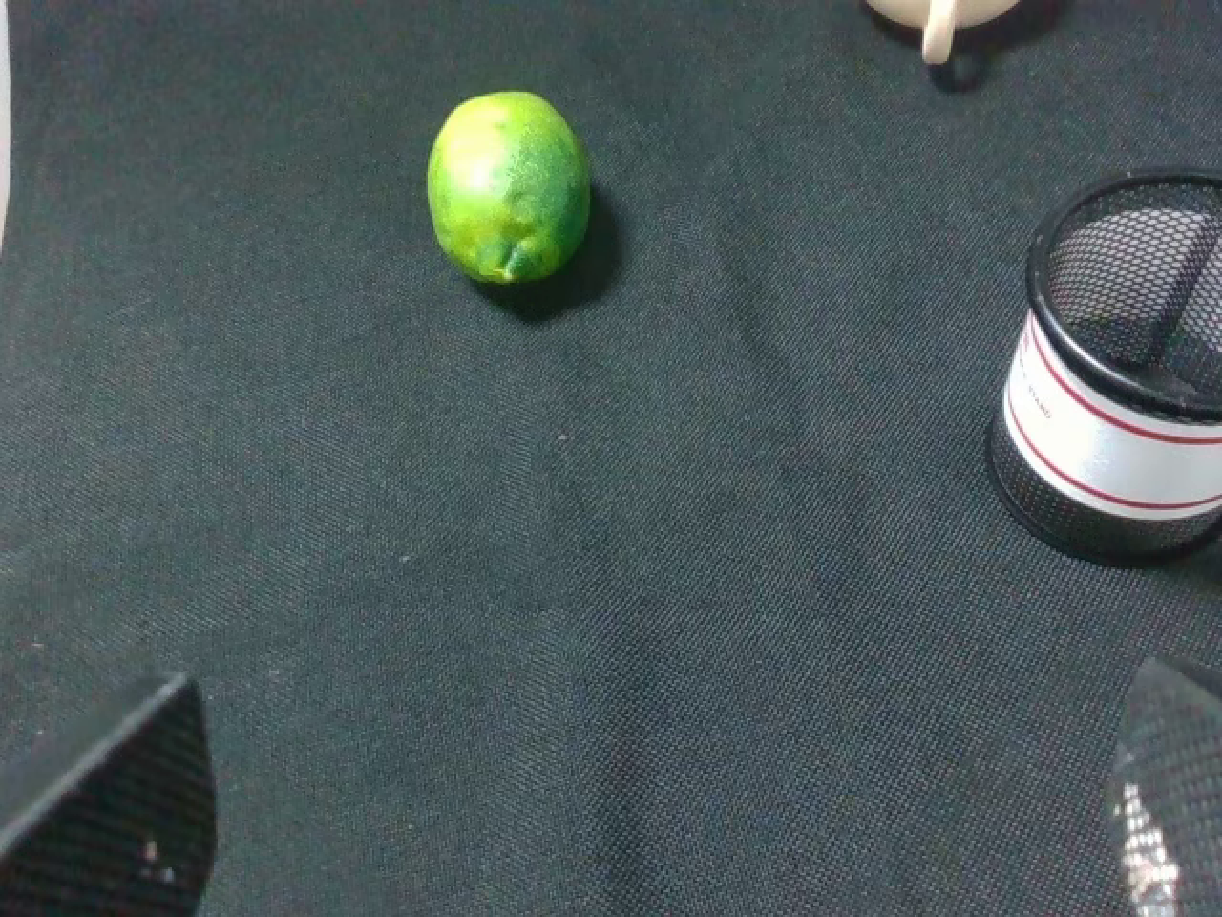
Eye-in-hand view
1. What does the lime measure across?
6.1cm
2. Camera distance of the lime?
43.0cm
